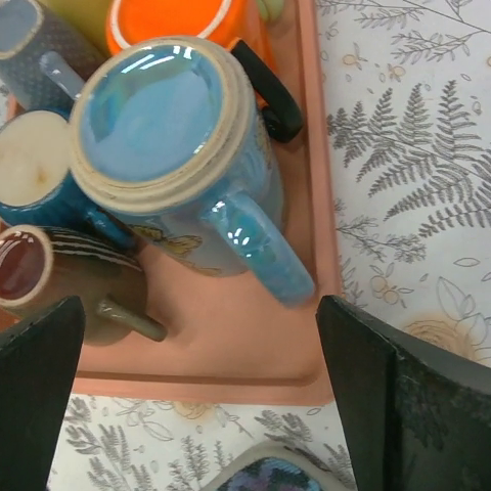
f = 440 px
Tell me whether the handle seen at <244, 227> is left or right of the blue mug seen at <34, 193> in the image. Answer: right
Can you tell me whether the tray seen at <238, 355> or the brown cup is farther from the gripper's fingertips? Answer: tray
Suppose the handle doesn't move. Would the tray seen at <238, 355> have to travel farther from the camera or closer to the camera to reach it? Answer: closer
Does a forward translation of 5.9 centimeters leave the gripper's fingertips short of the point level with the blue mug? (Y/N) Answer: Y
